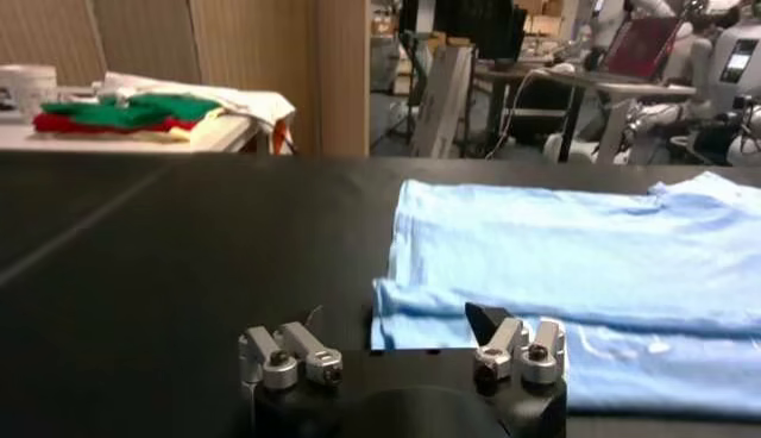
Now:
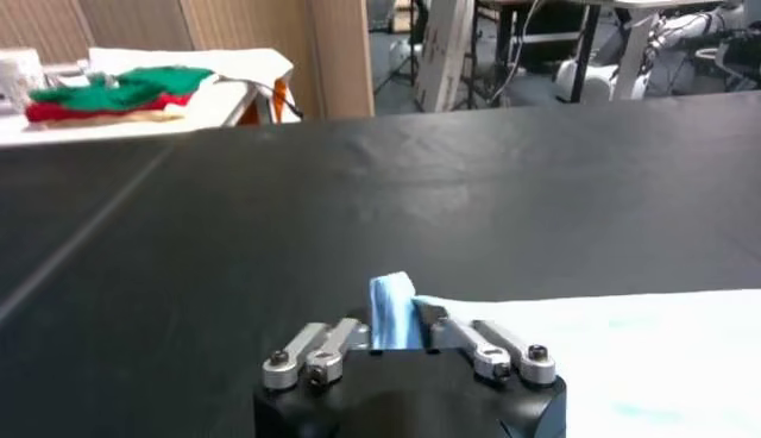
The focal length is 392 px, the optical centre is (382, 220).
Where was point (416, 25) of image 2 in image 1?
[415, 89]
